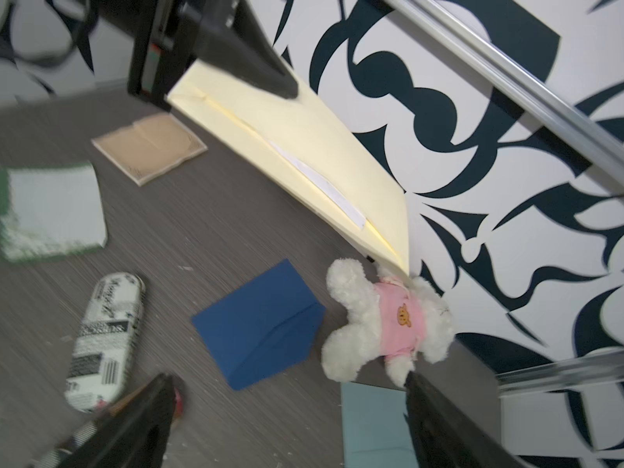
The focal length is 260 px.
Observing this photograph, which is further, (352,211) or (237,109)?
(352,211)

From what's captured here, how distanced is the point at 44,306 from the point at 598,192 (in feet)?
2.651

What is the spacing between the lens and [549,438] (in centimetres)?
55.5

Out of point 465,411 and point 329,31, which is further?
point 329,31

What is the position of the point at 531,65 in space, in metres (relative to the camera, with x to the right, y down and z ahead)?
(0.308, -0.221, 0.393)

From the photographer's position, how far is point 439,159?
511 mm

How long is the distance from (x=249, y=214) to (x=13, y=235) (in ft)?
1.164

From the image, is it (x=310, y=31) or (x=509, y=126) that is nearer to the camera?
(x=509, y=126)

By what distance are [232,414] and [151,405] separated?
1.140ft

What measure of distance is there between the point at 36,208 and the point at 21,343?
0.613 feet

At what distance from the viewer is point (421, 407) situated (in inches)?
3.45

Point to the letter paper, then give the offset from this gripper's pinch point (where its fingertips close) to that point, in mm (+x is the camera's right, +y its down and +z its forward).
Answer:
[319,182], offset (10, -84, 85)

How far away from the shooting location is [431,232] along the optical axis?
23.21 inches

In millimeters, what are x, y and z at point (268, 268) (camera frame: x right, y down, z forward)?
(-87, 63, 508)

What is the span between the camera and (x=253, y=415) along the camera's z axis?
14.51 inches

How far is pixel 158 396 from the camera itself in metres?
0.076

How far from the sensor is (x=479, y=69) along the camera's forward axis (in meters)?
0.399

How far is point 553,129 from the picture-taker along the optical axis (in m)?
0.396
